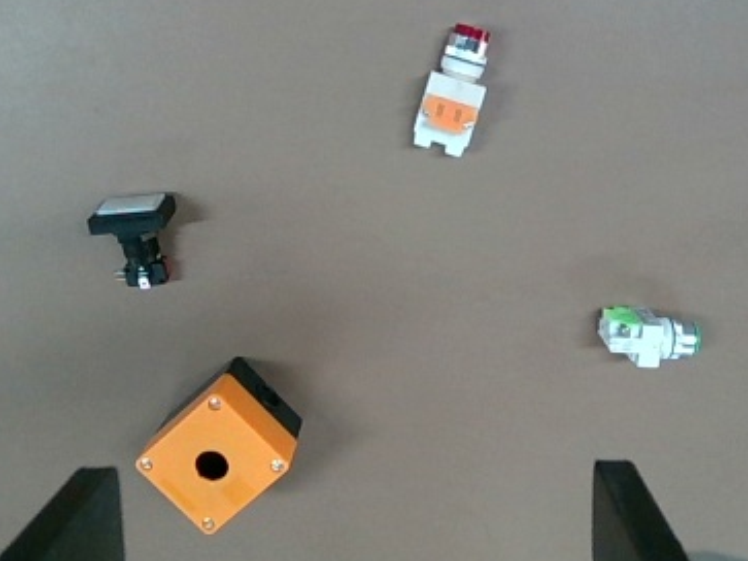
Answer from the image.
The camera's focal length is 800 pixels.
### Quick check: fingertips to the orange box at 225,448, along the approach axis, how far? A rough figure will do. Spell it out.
Thirteen inches

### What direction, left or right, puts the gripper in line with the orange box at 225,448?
Left

